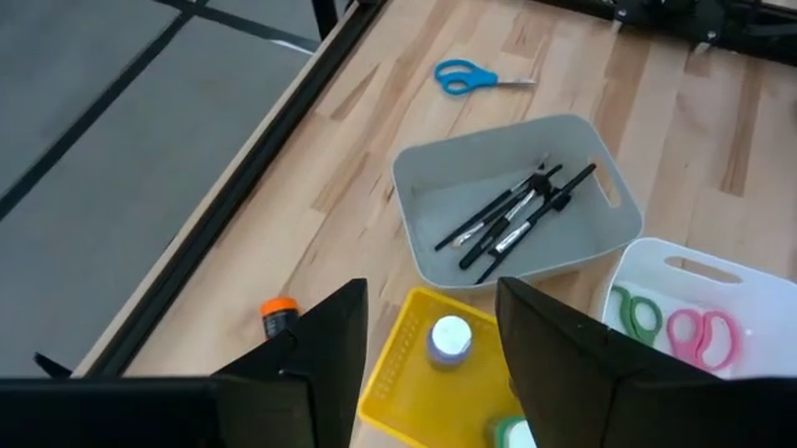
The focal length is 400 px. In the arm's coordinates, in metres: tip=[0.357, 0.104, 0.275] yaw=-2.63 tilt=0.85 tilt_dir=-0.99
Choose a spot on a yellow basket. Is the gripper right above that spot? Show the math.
Yellow basket: at (432, 406)
Going straight down, the gripper lands at: (439, 401)
Offset right in the picture ≈ -0.006 m
Offset up in the picture ≈ -0.004 m
Picture right, in the arm's axes = (cos(yaw), sin(yaw)) = (cos(-2.63), sin(-2.63)) = (-0.872, -0.490)
Picture up, in the arm's axes = (-sin(yaw), cos(yaw)) = (0.490, -0.872)
Move = offset right * picture right + offset up * picture up = -0.006 * (-0.872, -0.490) + (-0.004) * (0.490, -0.872) = (0.003, 0.006) m
Goal = tip + move = (0.357, 0.104) + (0.003, 0.006) = (0.360, 0.110) m
Length of the move = sqrt(0.003^2 + 0.006^2) = 0.007 m
Lined up (within 0.02 m)? 0.007 < 0.02, so yes
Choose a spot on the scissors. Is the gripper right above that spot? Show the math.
Scissors: at (690, 347)
Going straight down, the gripper lands at: (439, 401)
Offset right in the picture ≈ 0.224 m
Offset up in the picture ≈ 0.042 m
Picture right, in the arm's axes = (cos(yaw), sin(yaw)) = (cos(-2.63), sin(-2.63)) = (-0.872, -0.490)
Picture up, in the arm's axes = (-sin(yaw), cos(yaw)) = (0.490, -0.872)
Move = offset right * picture right + offset up * picture up = 0.224 * (-0.872, -0.490) + 0.042 * (0.490, -0.872) = (-0.175, -0.146) m
Goal = tip + move = (0.357, 0.104) + (-0.175, -0.146) = (0.182, -0.042) m
Length of the move = sqrt((-0.175)^2 + (-0.146)^2) = 0.228 m
Lined up (within 0.02 m)? 0.228 >= 0.02, so no
